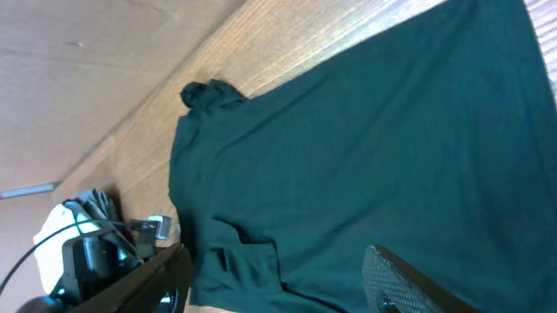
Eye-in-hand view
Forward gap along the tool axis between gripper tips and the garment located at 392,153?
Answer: 27.0 cm.
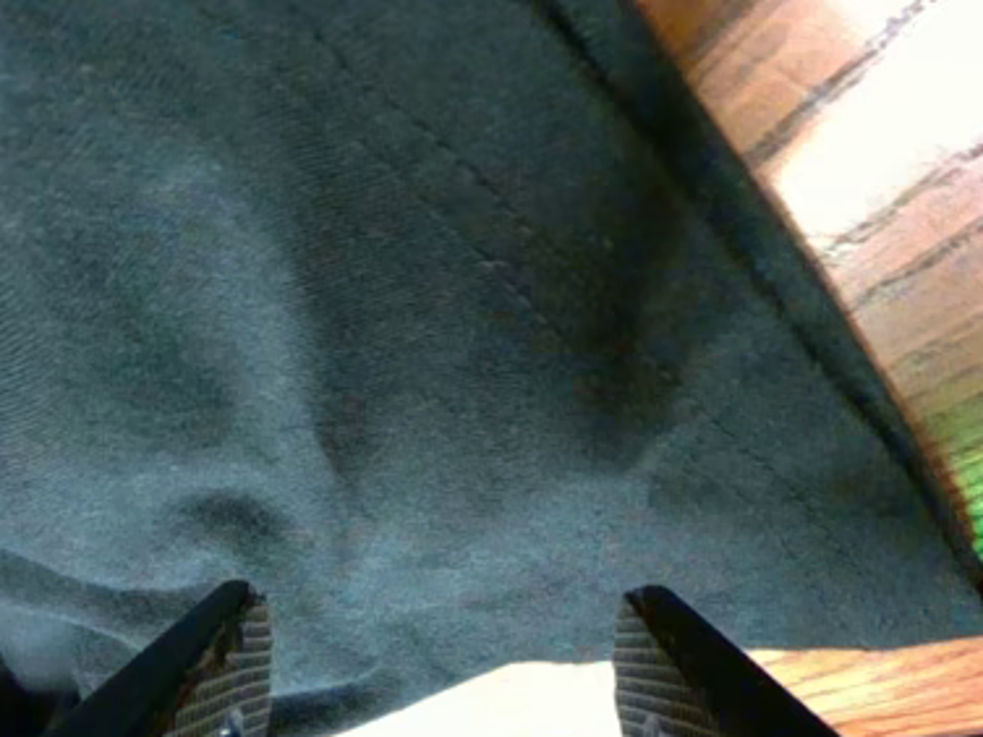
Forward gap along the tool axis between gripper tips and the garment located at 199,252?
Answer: 0.6 cm.
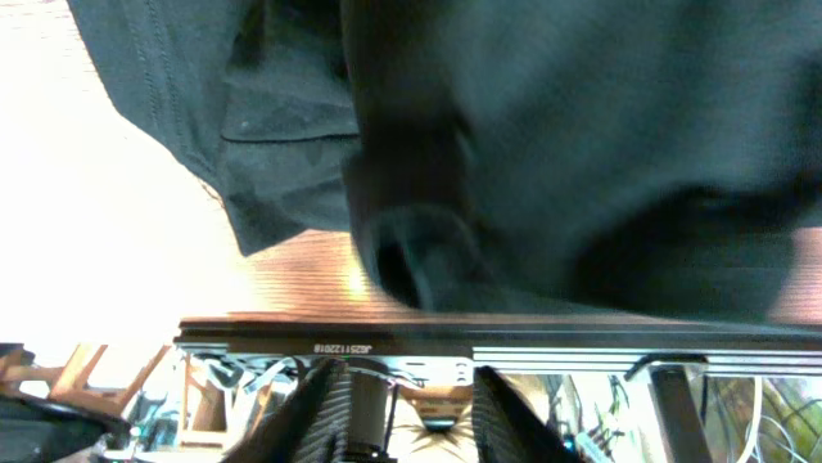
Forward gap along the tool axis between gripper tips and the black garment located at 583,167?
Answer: 9.1 cm.
